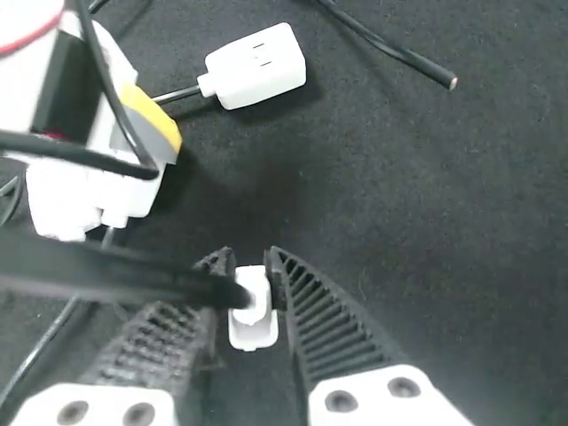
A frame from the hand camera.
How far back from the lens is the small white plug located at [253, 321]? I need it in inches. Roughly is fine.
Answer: Approx. 5 inches
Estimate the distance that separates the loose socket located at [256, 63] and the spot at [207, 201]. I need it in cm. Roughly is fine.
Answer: Approx. 8 centimetres
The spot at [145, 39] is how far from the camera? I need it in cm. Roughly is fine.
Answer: Approx. 25 centimetres
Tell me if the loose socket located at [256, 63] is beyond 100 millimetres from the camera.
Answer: Yes
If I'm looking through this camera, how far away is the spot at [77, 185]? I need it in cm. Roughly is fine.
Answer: Approx. 18 centimetres
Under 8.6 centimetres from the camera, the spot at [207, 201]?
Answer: No
